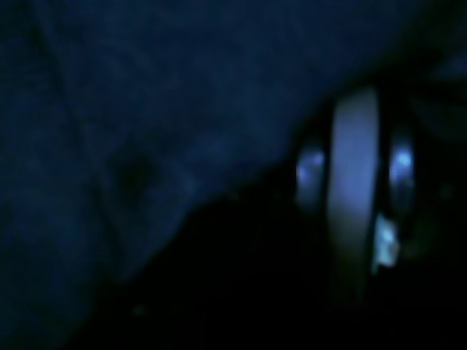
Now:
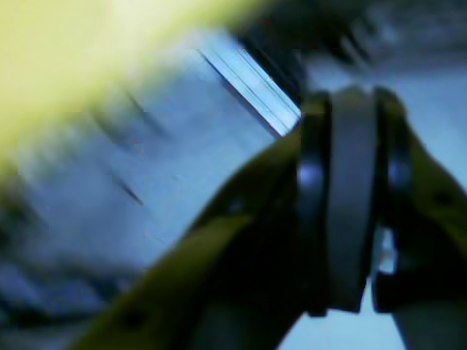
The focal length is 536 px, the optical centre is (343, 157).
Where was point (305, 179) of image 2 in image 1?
moved
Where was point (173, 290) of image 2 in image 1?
on the gripper
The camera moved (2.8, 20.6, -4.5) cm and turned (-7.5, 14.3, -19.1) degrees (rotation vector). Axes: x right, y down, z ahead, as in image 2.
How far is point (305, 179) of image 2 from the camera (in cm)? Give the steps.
In image 1: it moved, so can't triangulate
Estimated depth ≈ 9.6 cm
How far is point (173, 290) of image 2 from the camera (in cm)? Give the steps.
In image 1: it moves with the camera, so can't triangulate
Estimated depth ≈ 7.1 cm
